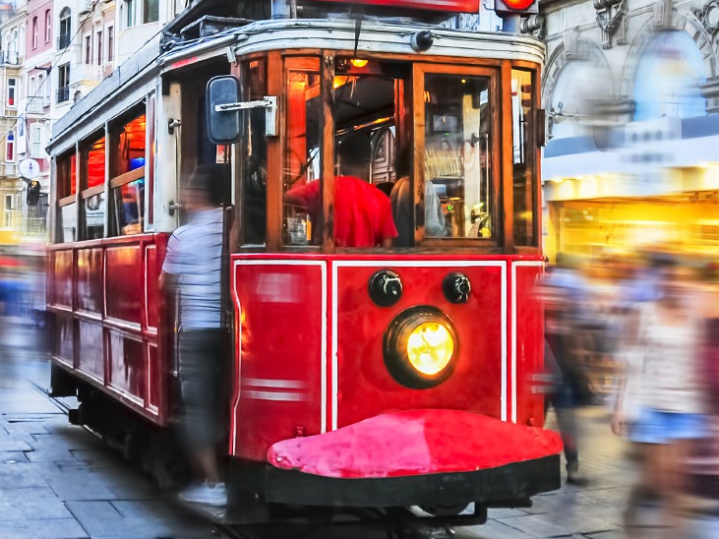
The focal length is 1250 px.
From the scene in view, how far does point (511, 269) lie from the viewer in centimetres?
696

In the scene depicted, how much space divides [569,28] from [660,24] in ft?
5.71

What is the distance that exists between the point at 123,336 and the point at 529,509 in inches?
118

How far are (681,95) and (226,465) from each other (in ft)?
35.9

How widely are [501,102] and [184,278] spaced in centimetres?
202

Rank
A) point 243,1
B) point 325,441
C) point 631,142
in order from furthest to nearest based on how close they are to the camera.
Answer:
point 631,142 > point 243,1 > point 325,441

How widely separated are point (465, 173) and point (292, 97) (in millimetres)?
1084

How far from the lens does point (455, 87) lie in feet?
22.9

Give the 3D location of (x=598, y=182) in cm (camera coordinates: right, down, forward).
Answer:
(317, -117, 1701)

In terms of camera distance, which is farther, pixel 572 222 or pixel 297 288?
pixel 572 222

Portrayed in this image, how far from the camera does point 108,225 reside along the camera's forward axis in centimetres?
925

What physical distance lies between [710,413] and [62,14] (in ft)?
166

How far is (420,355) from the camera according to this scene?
21.9 ft

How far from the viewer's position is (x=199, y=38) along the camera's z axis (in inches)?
289

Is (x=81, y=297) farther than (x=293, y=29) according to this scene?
Yes

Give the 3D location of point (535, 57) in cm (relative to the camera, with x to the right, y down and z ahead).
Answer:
(101, -122, 723)

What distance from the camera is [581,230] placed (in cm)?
1705

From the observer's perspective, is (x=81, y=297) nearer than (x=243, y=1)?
No

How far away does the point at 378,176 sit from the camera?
23.5 ft

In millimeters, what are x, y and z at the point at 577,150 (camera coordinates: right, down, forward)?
(2985, -1640, 17469)

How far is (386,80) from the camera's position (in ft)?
22.6

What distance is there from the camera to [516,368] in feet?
22.8

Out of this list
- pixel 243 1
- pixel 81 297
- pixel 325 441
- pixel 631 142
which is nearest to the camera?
pixel 325 441
